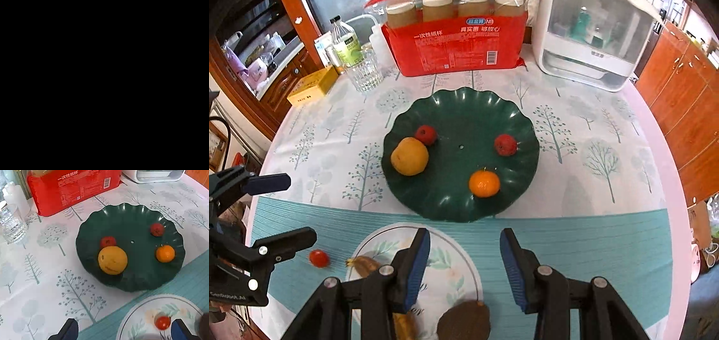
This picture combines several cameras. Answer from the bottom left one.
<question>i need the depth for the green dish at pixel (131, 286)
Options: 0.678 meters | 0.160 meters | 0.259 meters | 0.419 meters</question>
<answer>0.259 meters</answer>
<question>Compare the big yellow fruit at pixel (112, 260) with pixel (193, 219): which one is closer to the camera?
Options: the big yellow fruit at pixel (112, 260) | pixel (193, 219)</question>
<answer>the big yellow fruit at pixel (112, 260)</answer>
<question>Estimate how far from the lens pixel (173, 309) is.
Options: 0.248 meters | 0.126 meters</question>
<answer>0.248 meters</answer>
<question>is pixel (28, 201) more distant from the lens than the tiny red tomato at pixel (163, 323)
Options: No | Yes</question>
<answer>Yes</answer>
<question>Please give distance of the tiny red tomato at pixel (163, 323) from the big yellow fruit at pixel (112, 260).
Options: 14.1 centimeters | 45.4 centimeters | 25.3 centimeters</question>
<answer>14.1 centimeters</answer>
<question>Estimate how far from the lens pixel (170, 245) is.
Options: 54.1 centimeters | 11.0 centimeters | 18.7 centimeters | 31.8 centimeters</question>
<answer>31.8 centimeters</answer>
